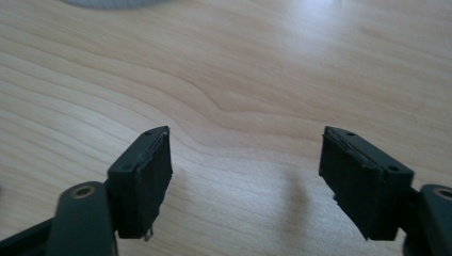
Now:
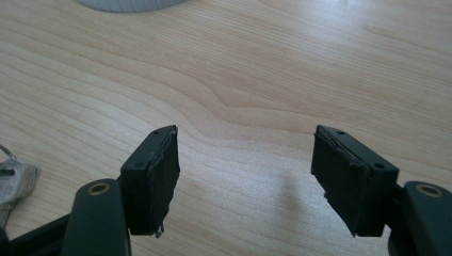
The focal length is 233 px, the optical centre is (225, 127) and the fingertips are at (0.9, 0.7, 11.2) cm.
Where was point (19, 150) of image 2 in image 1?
out of view
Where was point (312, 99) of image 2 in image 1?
[313, 103]
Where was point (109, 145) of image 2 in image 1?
[88, 156]
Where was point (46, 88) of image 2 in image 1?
[13, 91]
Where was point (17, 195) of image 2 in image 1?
out of view
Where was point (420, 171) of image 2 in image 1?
[428, 177]
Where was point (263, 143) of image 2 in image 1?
[264, 151]
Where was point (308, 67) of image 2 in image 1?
[307, 69]
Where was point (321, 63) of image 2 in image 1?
[320, 65]
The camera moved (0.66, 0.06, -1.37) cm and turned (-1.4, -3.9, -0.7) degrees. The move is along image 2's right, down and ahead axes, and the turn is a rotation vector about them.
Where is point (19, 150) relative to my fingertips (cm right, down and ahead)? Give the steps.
Same point in image 1: out of view, so can't triangulate
Depth ~ 14.0 cm
Right of the camera = (x - centre x) * depth / focal length = (19 - 225) * 14.0 / 233 = -12.4 cm
Down from the camera = (y - centre y) * depth / focal length = (150 - 127) * 14.0 / 233 = 1.4 cm
From the fingertips = (right, down, depth) - fingertips = (-12.4, 1.4, 14.0) - (0.9, 0.7, 11.2) = (-13.3, 0.7, 2.8) cm
Between the fingers? no
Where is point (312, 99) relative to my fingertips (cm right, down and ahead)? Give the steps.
Same point in image 1: (313, 103)
Lens distortion: small
With the camera's turn undone = (313, 103) rotated by (1.4, 3.9, 0.7) degrees = (332, 98)
Parallax in x = 332 - 312 = 20 px
Pixels from centre = 332 - 225 = 107 px
Depth = (focal length * move right - pixels from centre * move ahead) / parallax = (233 * 0.66 - 107 * (-1.37)) / 20 = (153.78 - (-146.59)) / 20 = 300.37 / 20 = 15.0 cm
Right of the camera = (x - centre x) * depth / focal length = (312 - 225) * 15.0 / 233 = 5.6 cm
Down from the camera = (y - centre y) * depth / focal length = (99 - 127) * 15.0 / 233 = -1.8 cm
From the fingertips = (right, down, depth) - fingertips = (5.6, -1.8, 15.0) - (0.9, 0.7, 11.2) = (4.7, -2.5, 3.8) cm
Between the fingers? no
